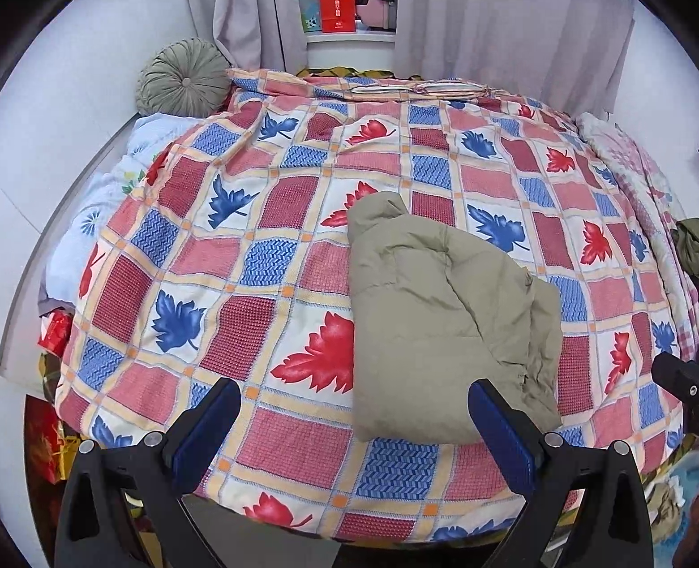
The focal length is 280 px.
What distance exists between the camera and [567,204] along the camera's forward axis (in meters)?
0.541

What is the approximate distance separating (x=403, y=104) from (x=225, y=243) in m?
0.651

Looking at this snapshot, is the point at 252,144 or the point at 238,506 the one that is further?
the point at 252,144

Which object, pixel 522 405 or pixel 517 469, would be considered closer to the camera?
pixel 517 469

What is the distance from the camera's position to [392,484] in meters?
0.289

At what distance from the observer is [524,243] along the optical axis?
1.651 ft

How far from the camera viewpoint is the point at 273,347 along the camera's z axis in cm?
40.6

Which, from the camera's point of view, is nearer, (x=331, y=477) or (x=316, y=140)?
(x=331, y=477)

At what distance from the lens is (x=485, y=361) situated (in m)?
0.292

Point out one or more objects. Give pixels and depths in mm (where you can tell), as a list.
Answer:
- olive-green padded garment (441, 322): 311 mm
- round green cushion (181, 78)

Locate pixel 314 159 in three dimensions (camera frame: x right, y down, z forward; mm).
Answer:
(-83, -297, 606)

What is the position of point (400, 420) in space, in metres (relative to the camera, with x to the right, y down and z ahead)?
(0.058, 0.155, 0.284)

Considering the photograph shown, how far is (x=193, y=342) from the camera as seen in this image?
42.5cm

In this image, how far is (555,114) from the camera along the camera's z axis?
77.8 cm

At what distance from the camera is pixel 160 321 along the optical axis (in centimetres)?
42.5

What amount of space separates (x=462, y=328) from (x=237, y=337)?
34.5 centimetres

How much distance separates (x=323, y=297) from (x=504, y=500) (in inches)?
17.00

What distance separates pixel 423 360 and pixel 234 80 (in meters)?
0.978
